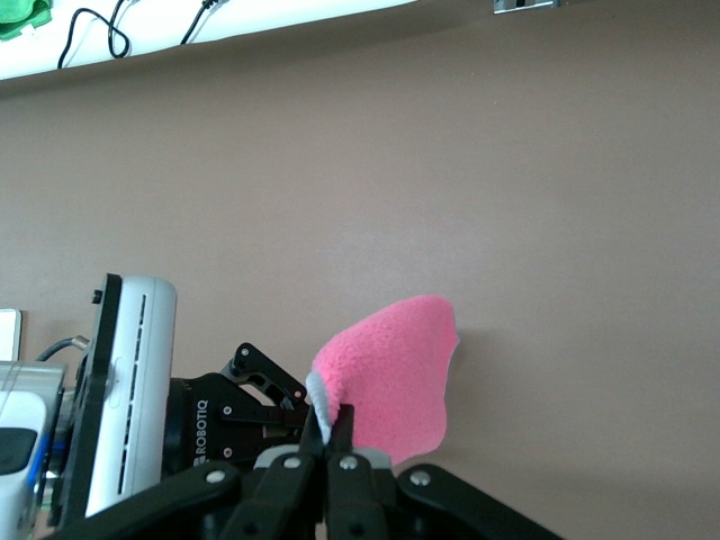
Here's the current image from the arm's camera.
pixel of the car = Not in view
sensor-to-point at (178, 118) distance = 27 inches
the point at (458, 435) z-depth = 20 inches
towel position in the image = (395, 370)
